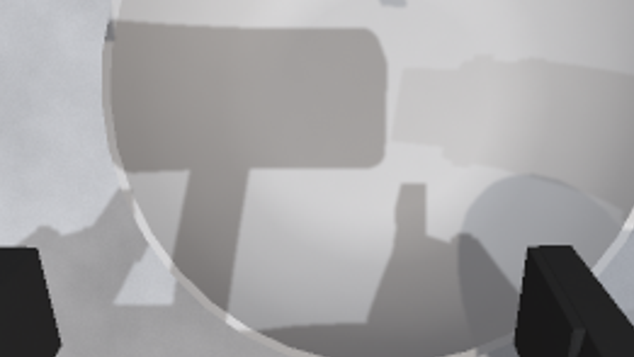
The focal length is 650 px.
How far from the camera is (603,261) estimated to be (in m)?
0.197

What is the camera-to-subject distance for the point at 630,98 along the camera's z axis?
20.4 cm

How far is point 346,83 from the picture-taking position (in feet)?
0.789

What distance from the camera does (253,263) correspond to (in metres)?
0.232

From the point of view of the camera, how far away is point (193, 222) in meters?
0.230

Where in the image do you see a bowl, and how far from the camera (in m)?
(385,78), 0.238 m
